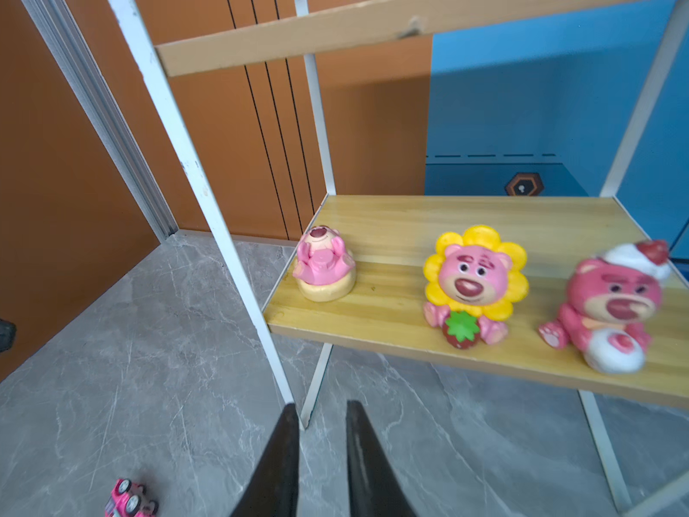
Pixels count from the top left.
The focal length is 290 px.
From this vantage point, how far off is the spot at pixel (530,157)? Roughly is fine. Tell me briefly.
The spot at pixel (530,157) sits 409 millimeters from the camera.
From where the camera sits, does the spot at pixel (173,257) lie nearer than the spot at pixel (491,356)? (Y/N)
N.
What's the spatial distance between the spot at pixel (19,110) and the spot at pixel (530,157)? Roughly is fine. Answer in a sentence.
Measured in 3D, the distance from the spot at pixel (19,110) to the spot at pixel (530,157) is 790 millimeters.
What's the camera depth reading for the spot at pixel (390,154)? Roughly is fine. Answer in a sentence.
Measured from the camera, the spot at pixel (390,154) is 456 millimeters away.
